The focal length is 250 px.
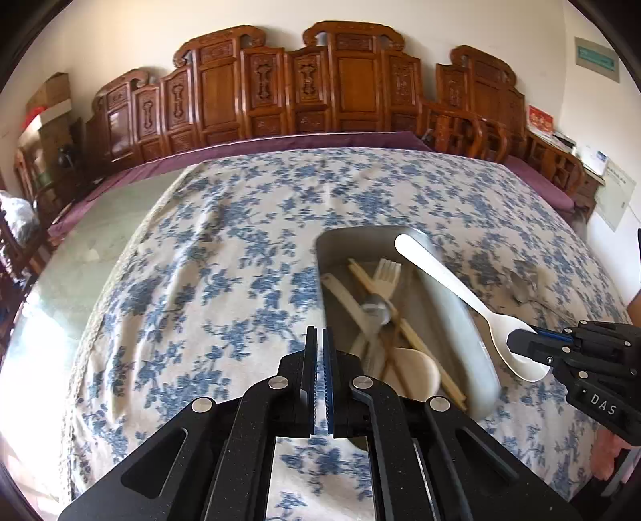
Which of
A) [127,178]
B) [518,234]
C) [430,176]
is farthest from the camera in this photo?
[127,178]

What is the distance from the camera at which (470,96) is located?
0.936 meters

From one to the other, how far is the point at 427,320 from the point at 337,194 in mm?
267

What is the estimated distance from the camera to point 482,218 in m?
0.365

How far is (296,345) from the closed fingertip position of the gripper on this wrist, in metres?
0.102

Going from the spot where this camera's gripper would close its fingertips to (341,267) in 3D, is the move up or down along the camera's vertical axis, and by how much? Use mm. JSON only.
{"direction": "up", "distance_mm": 40}

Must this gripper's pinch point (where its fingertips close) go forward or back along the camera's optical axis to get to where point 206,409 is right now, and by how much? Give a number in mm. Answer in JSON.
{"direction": "back", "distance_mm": 68}

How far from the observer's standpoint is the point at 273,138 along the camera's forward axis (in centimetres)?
103.3

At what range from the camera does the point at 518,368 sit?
131 mm

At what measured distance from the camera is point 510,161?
939mm

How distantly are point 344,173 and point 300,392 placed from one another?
0.469m

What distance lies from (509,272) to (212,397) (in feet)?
1.303

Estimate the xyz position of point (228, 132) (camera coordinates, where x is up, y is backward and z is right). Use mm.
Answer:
(726, -1063, -471)

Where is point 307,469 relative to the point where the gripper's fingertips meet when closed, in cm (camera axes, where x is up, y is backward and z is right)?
(-11.6, -1.4, -0.9)

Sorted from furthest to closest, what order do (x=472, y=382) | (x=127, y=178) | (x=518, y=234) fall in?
(x=127, y=178), (x=518, y=234), (x=472, y=382)

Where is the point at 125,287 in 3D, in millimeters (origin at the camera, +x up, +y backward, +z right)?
(-21, -273, -280)

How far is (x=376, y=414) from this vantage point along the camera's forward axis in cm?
6.4

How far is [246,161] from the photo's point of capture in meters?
0.549

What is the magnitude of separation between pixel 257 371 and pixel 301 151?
21.38 inches

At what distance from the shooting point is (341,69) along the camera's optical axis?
2.984ft

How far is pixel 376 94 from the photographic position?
982 millimetres

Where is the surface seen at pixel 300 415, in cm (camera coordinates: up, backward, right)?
(-4.6, -6.9, -0.6)

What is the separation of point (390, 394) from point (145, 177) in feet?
4.157

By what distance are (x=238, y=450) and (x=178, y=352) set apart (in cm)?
21.2

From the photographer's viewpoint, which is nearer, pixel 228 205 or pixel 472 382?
pixel 472 382

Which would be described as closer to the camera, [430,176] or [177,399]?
[177,399]

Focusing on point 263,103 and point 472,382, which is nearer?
point 472,382
